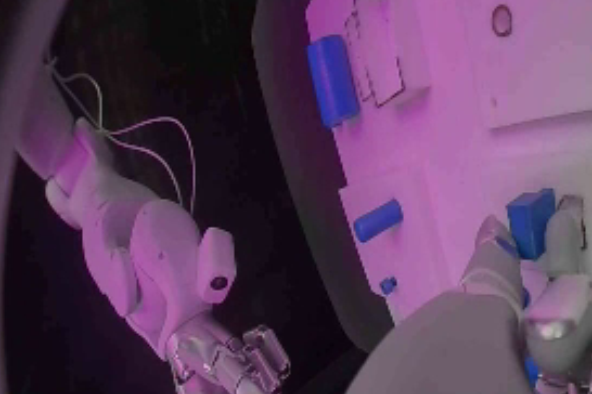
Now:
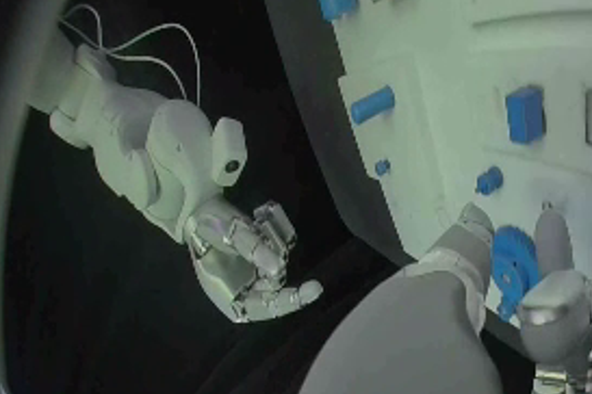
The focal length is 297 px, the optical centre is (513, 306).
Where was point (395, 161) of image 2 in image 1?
[403, 278]
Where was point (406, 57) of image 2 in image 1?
[415, 168]
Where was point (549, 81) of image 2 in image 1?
[589, 189]
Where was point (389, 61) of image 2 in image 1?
[395, 172]
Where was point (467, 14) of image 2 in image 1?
[487, 117]
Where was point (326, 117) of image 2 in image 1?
[327, 230]
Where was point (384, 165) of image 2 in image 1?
[391, 283]
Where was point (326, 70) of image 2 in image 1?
[327, 181]
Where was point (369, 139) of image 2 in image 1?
[375, 256]
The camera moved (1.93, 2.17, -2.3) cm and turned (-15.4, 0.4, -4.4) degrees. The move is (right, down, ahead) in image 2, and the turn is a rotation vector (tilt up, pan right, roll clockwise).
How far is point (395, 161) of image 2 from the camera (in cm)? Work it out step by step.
Match in image 1: (403, 278)
Lens distortion: too large to triangulate
Depth ≈ 26.1 cm
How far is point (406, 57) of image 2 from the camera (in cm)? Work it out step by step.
Match in image 1: (415, 168)
Lens distortion: too large to triangulate
Depth ≈ 18.4 cm
